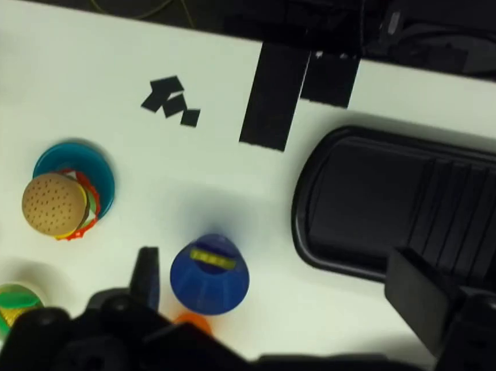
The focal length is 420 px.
(1) teleop here, will the blue cup fit between the pads at 1.9 inches open? Write 1 for yes and 0 for no.
Solution: 0
(2) Camera distance of the blue cup, in inches?
Solution: It's roughly 16.9 inches from the lens.
(3) distance the blue cup at column 210, row 289 and the black tray at column 359, row 212
Give it in inches.
Solution: 7.1 inches or so.
